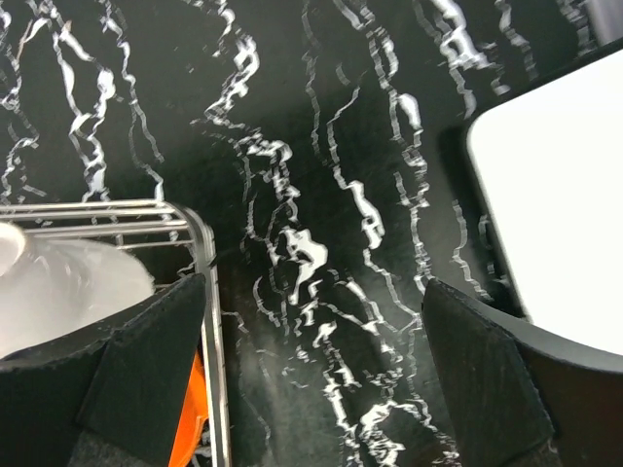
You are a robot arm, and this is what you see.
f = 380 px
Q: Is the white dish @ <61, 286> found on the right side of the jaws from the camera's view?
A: no
